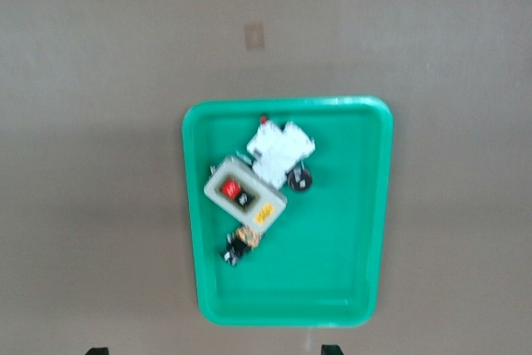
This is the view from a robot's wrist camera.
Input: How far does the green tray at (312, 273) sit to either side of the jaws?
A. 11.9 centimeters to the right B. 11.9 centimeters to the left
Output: A
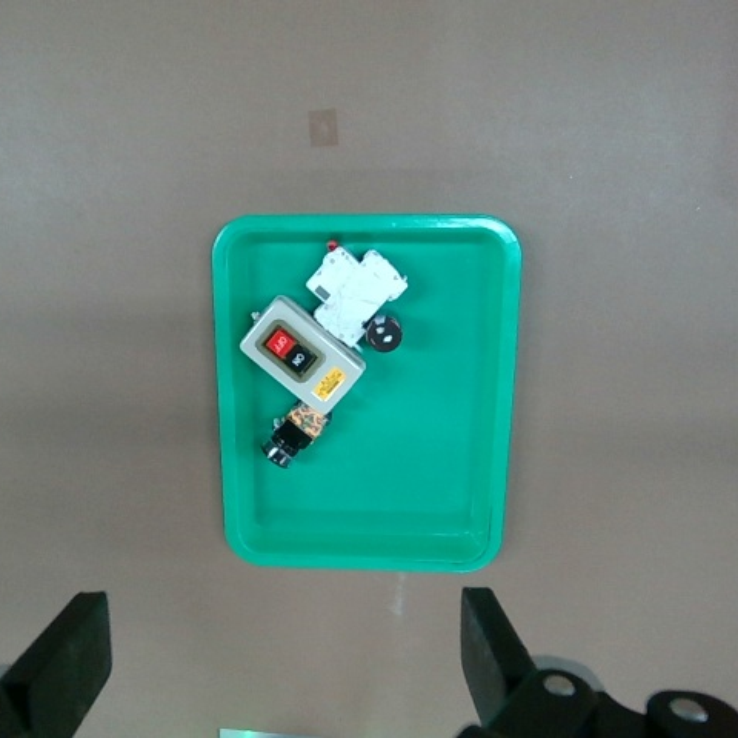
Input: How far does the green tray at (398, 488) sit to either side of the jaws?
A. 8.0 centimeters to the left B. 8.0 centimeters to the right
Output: B
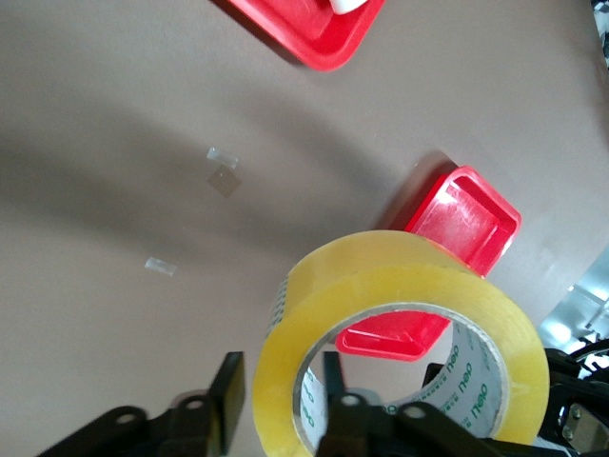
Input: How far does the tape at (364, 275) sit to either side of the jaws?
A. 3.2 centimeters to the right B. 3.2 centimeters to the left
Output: A
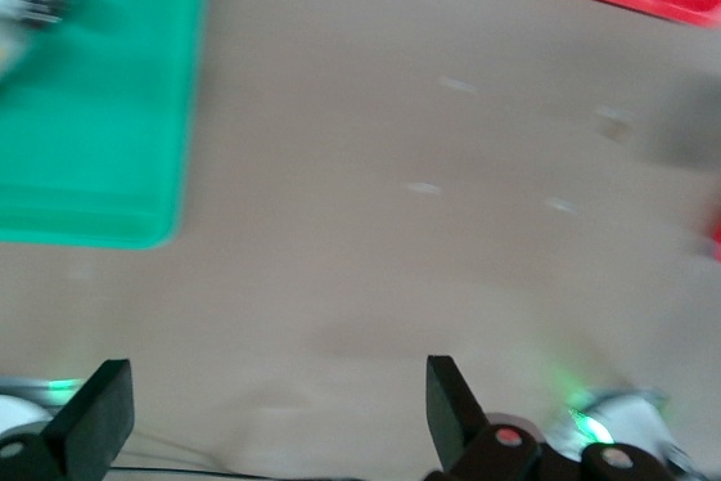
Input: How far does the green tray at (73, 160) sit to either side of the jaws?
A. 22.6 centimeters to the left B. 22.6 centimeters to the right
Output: A
